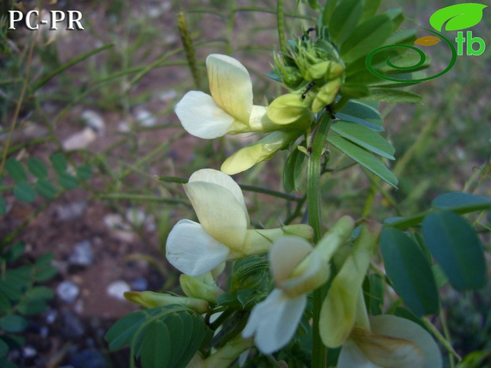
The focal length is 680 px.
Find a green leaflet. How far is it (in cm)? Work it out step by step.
Location: (409, 272)
Edges: (386, 228), (431, 313)
Apparent size = sqrt((431 - 386)^2 + (313 - 228)^2) = 96 px
Actual size ≈ 1.7 cm
Depth = focal length * actual size / apparent size = 680 * 1.7 / 96 = 12.0 cm
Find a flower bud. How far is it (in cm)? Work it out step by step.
Location: (347, 288)
Edges: (326, 345), (372, 221)
Apparent size = sqrt((372 - 326)^2 + (345 - 221)^2) = 132 px
Actual size ≈ 2.2 cm
Depth = focal length * actual size / apparent size = 680 * 2.2 / 132 = 11.3 cm
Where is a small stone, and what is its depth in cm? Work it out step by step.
Location: (79, 139)
Edges: (63, 147), (95, 133)
Apparent size = sqrt((95 - 63)^2 + (147 - 133)^2) = 35 px
Actual size ≈ 1.8 cm
Depth = focal length * actual size / apparent size = 680 * 1.8 / 35 = 35.0 cm
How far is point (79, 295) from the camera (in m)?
0.265
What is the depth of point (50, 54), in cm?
32.0
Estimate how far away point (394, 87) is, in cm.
13.2
